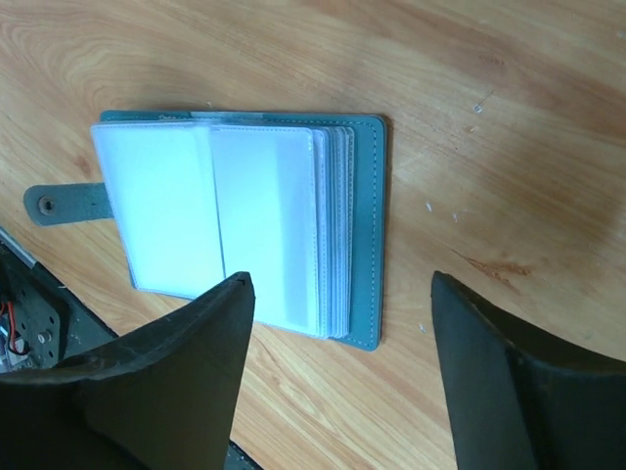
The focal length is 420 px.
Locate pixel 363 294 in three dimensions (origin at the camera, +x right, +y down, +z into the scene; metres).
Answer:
(0.023, 0.026, 0.184)

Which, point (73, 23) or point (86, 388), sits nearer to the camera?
point (86, 388)

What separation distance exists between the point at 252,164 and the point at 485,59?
100mm

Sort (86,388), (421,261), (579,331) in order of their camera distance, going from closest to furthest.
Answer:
1. (86,388)
2. (579,331)
3. (421,261)

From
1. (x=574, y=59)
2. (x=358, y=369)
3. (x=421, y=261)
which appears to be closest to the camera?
(x=574, y=59)

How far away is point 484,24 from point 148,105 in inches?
6.94

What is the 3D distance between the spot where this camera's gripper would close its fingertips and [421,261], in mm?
46

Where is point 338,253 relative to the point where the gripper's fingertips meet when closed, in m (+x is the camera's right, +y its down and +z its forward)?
(0.007, -0.009, 0.030)

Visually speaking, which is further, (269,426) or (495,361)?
(269,426)

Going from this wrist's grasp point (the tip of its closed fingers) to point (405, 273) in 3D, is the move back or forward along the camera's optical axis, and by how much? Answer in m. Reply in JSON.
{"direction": "forward", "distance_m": 0.027}

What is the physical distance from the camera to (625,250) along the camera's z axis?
0.423ft

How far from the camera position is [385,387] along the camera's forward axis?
0.199 m

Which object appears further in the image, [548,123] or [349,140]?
[349,140]

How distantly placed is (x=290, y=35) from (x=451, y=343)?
0.136 metres

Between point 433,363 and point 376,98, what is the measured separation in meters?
0.115

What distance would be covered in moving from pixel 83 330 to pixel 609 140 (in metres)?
0.370

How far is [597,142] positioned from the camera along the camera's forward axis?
4.93 inches

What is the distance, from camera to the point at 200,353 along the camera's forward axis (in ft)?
0.362

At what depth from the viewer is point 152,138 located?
20.1 centimetres

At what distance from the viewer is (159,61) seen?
218mm

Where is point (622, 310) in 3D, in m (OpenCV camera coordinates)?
(0.105, 0.026, 0.134)

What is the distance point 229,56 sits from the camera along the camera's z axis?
194 millimetres

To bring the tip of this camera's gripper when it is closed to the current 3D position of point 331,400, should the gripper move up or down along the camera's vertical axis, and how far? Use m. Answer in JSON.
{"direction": "down", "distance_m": 0.071}

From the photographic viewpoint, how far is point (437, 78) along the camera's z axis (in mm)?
146

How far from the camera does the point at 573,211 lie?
5.29 inches

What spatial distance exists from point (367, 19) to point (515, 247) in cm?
10.1

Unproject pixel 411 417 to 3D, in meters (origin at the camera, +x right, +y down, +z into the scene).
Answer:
(0.047, 0.087, 0.196)
